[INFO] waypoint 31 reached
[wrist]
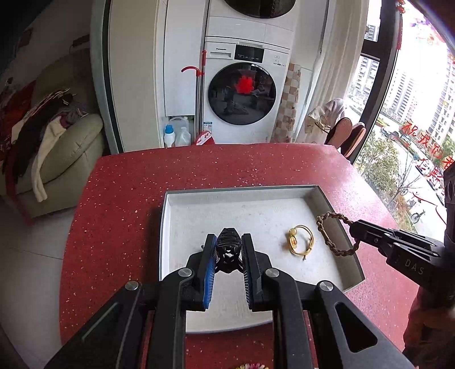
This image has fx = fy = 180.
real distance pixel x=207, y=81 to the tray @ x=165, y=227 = 109.8 cm
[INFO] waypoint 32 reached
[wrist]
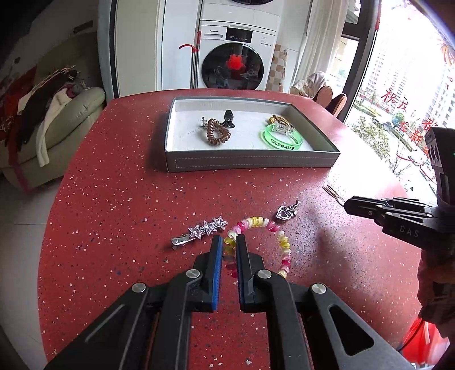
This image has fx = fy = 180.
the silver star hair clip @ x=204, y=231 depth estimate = 17.3 cm
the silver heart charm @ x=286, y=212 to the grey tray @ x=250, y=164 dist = 8.6 cm
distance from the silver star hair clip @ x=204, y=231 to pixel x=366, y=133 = 492.2 cm
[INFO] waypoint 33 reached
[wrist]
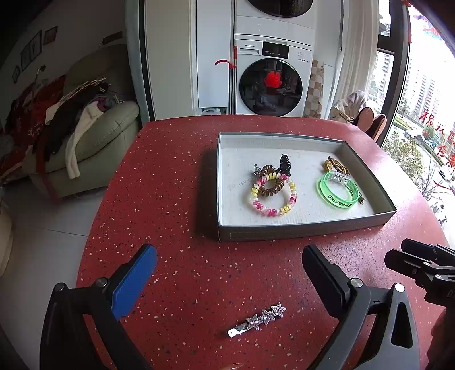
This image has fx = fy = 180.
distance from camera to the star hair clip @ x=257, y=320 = 13.4 cm
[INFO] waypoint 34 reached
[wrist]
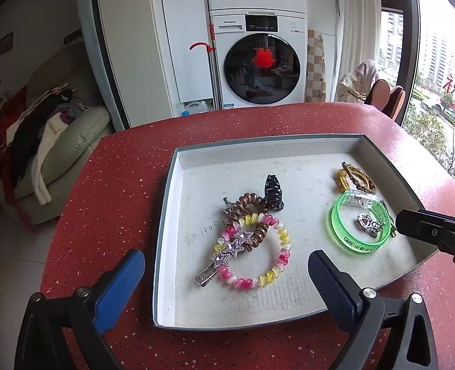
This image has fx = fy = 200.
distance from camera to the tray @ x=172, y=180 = 21.7 cm
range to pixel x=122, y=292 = 7.5 cm
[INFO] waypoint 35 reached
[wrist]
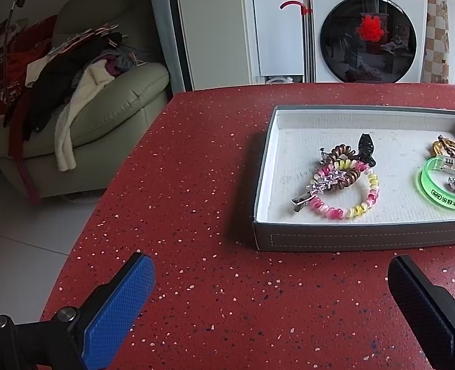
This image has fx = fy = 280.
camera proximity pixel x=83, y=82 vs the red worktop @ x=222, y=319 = The red worktop @ x=222, y=319
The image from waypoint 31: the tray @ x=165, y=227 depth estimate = 24.3 cm
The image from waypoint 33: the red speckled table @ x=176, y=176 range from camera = 28.7 cm
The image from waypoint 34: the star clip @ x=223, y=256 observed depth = 15.4 cm
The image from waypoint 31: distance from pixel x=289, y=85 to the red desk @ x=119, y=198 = 138.9 cm
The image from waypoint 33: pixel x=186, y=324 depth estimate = 13.6 cm
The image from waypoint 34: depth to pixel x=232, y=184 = 23.8 cm
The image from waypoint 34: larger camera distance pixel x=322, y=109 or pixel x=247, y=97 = Pixel x=247, y=97
